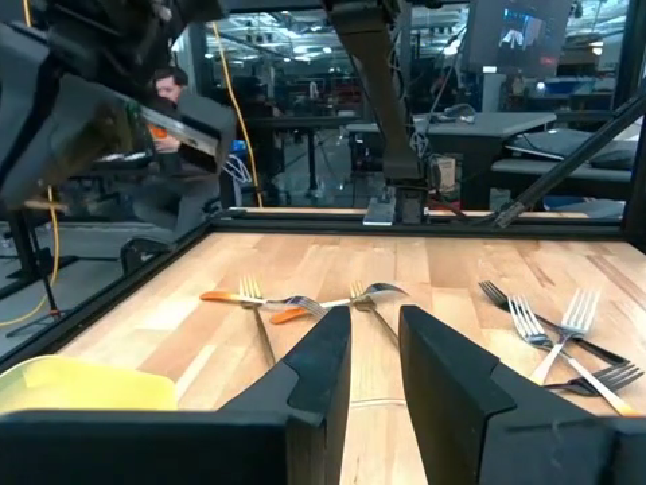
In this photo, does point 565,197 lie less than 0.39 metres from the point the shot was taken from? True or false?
False

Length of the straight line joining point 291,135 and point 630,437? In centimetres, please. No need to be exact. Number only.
348

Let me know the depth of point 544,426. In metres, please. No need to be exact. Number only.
0.05

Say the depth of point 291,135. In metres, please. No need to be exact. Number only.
3.40

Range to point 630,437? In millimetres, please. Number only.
34

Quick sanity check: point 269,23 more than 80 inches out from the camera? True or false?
True

